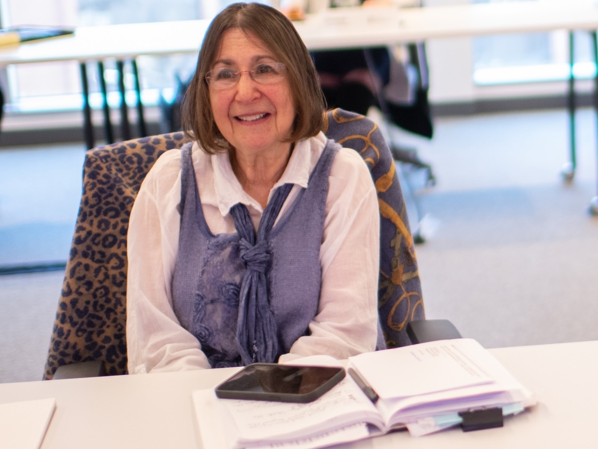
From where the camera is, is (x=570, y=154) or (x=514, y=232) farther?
(x=570, y=154)

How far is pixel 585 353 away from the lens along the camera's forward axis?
118 cm

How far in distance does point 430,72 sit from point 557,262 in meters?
2.61

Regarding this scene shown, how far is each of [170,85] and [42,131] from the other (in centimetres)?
89

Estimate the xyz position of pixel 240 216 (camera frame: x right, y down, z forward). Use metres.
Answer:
(-0.10, -0.01, 1.43)

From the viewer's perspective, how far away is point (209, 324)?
4.71 feet

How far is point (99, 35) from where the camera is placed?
3.49m

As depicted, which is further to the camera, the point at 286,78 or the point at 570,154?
the point at 570,154

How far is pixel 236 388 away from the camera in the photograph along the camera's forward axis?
107 centimetres

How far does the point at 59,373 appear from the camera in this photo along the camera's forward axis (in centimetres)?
132

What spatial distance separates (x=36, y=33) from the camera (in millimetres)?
3428

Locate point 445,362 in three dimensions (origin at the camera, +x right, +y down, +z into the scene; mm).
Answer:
(192, 180, 1099)

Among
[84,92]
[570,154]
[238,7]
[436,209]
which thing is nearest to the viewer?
[238,7]

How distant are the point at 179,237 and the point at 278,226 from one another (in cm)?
17

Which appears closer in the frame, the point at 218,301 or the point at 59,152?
the point at 218,301

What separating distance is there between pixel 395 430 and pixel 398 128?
10.0 ft

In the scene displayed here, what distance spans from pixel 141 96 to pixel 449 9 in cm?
152

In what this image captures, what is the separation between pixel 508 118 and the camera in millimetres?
5475

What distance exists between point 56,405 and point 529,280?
2158mm

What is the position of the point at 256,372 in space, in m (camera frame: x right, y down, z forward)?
(-0.06, 0.20, 1.10)

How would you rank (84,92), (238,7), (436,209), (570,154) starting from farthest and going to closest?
(570,154) > (436,209) > (84,92) > (238,7)

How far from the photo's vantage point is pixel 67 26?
536 cm

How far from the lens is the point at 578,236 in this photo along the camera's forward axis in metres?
3.30
